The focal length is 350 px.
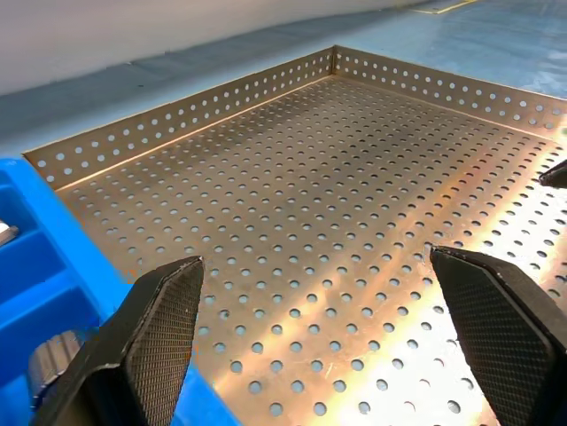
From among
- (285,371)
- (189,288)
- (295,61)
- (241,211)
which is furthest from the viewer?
(295,61)

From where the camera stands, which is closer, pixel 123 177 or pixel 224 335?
pixel 224 335

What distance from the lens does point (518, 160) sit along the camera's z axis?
14.07 inches

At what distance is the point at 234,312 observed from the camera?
0.742 feet

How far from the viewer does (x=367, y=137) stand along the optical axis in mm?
398

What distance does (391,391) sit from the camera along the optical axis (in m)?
0.189

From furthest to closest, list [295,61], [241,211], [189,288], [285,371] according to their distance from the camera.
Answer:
1. [295,61]
2. [241,211]
3. [285,371]
4. [189,288]

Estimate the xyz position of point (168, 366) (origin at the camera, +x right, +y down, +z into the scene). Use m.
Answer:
(-0.026, 0.033, 0.076)

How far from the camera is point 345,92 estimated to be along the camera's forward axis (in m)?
0.493

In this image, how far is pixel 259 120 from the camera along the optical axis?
1.413 feet

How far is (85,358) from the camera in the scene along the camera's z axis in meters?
0.061

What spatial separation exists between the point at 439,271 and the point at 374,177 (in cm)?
25.2

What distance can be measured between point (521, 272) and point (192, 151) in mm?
349

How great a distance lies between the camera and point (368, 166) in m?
0.355

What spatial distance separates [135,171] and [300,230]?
186mm

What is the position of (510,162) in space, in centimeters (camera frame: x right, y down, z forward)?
(23.0, -5.3, 35.3)

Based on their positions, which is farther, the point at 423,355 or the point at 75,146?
the point at 75,146

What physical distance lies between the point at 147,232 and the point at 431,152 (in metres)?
0.295

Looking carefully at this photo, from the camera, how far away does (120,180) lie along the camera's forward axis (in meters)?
0.339

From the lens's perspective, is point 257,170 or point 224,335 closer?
point 224,335

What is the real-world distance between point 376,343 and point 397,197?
148 mm

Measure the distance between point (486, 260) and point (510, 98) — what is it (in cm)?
41.1

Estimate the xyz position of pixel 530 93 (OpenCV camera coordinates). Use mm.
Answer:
(276, -137, 389)
